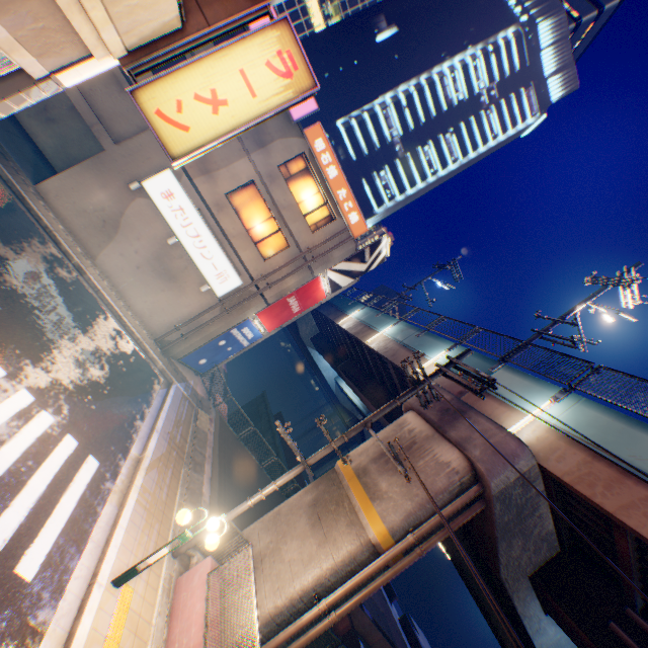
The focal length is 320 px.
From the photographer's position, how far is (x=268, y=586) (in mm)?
8375

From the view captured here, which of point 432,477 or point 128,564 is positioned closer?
point 128,564

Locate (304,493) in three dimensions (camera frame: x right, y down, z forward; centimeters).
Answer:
(-64, 549, 1049)

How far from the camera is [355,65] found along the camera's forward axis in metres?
42.1

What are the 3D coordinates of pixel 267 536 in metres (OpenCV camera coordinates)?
(-1.69, 6.38, 9.75)

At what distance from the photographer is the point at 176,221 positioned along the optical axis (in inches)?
604

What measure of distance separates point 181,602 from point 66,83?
10.9 m

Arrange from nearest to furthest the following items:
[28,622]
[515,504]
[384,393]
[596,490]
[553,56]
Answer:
[28,622] < [596,490] < [515,504] < [384,393] < [553,56]

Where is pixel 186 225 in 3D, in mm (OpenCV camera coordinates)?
(-6567, -4725, 15508)

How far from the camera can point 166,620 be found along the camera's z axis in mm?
7102

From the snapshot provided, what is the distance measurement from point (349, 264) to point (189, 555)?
1534 centimetres

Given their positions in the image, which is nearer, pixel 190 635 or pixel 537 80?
pixel 190 635

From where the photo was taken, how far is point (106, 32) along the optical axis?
199 inches

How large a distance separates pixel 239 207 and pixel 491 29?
54.2 m

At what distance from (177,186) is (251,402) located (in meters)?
28.9

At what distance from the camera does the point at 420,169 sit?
156 feet

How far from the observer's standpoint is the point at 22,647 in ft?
15.8

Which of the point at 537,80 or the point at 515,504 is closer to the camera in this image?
the point at 515,504

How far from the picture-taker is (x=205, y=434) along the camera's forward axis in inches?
575

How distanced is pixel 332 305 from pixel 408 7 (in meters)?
43.4

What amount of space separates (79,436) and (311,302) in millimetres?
13879

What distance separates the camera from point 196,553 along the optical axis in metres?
9.10

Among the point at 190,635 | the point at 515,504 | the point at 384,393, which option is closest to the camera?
the point at 190,635
